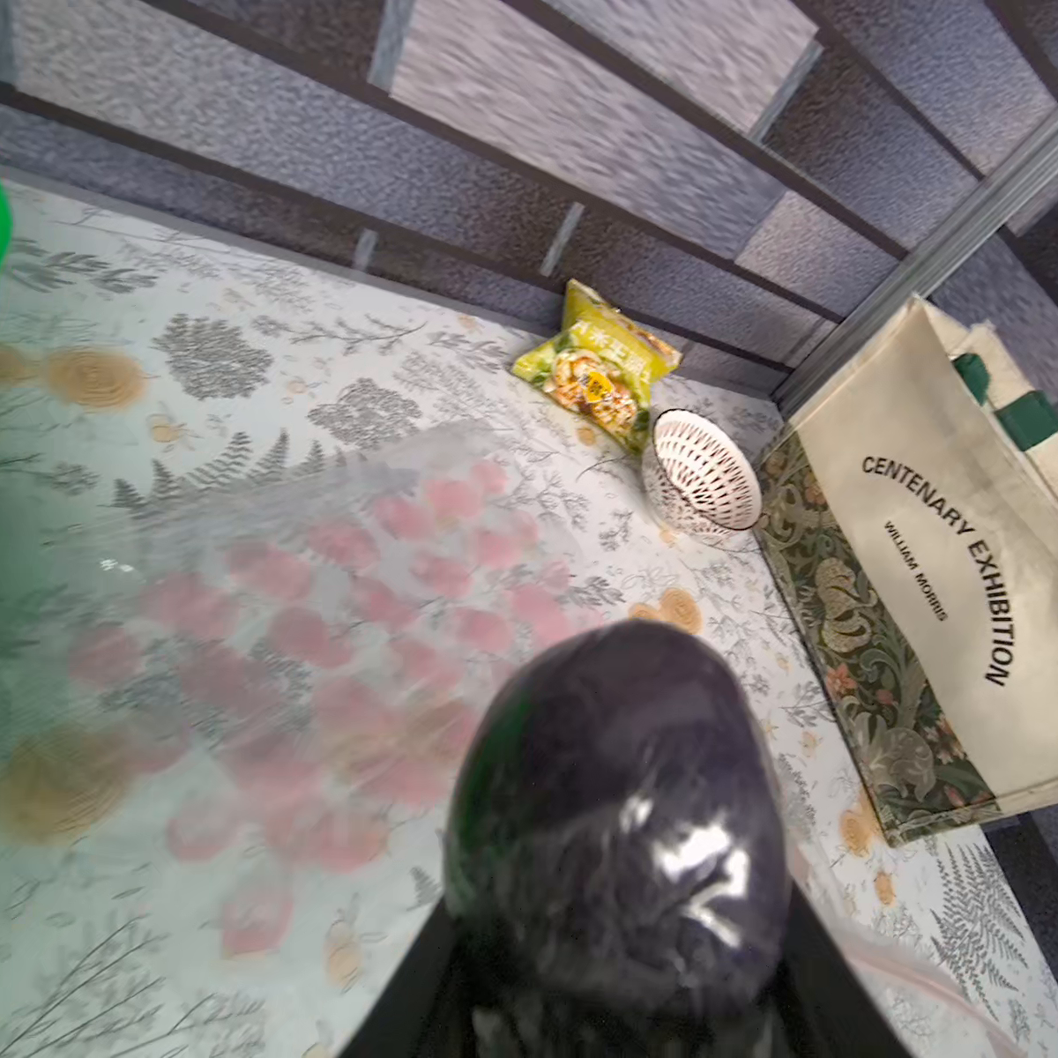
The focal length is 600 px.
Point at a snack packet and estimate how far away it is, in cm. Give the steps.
Location: (595, 368)
Edge pixels: (575, 411), (634, 324)
Span in pixels = sqrt((634 - 575)^2 + (411 - 324)^2) = 105 px
Physical span ≈ 9.2 cm
Depth = focal length * physical span / span in pixels = 600 * 9.2 / 105 = 52.6 cm
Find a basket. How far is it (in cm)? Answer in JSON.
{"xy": [701, 479], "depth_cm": 53.7}
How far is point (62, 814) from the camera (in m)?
0.224
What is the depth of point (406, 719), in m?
0.311
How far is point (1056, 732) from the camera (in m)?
0.398
